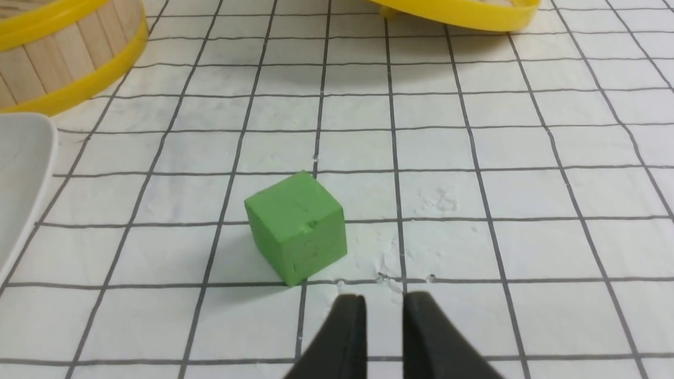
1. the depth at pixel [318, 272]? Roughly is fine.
About 27 centimetres
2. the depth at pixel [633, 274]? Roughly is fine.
About 26 centimetres
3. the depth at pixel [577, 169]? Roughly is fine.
About 31 centimetres
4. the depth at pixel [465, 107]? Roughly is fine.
About 36 centimetres
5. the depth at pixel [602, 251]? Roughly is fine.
About 27 centimetres
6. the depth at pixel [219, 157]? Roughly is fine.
About 34 centimetres
